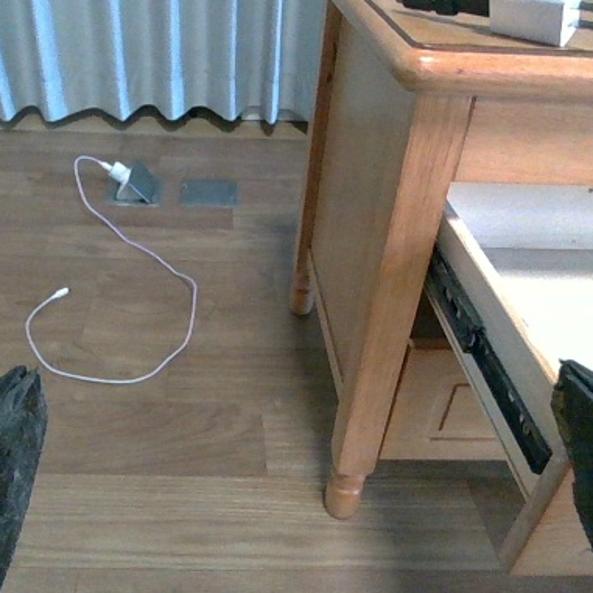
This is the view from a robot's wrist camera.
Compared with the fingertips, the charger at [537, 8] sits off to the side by 0.177 m to the right.
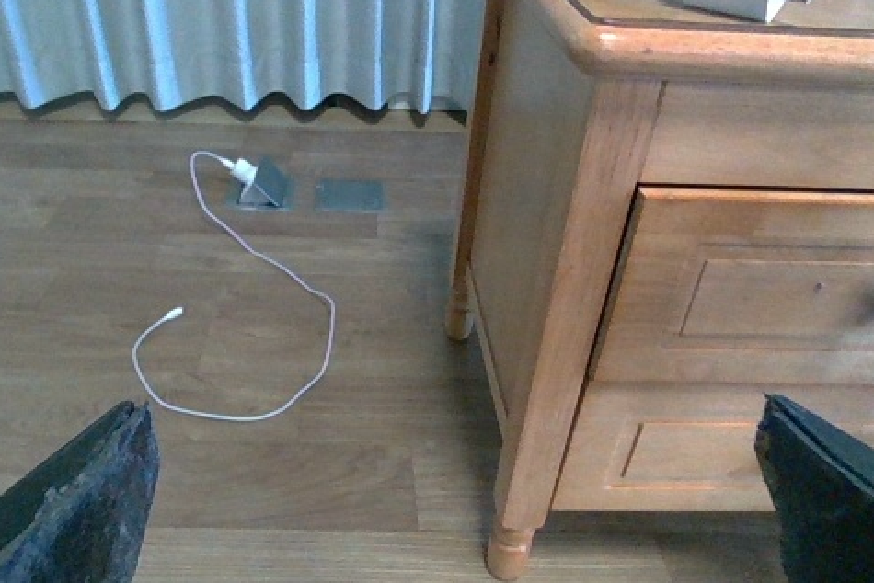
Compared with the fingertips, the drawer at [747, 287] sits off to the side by 0.236 m to the right.
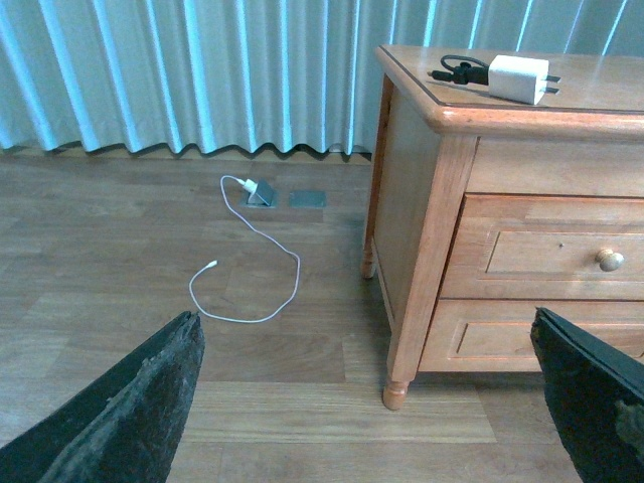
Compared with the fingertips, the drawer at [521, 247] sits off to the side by 0.229 m to the right.
